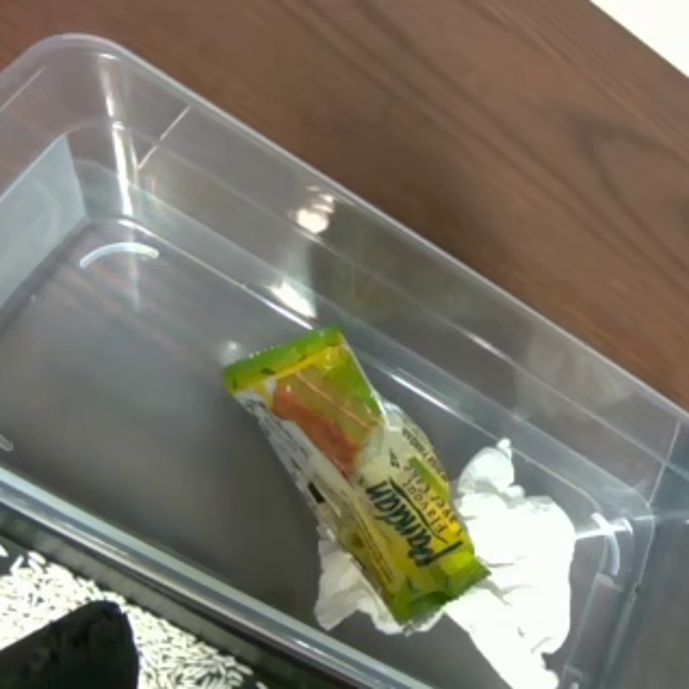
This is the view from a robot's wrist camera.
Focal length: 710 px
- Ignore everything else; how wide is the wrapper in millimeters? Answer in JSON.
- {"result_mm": 56}
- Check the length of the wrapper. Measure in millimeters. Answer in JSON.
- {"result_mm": 128}
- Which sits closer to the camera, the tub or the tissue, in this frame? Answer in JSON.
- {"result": "tub"}
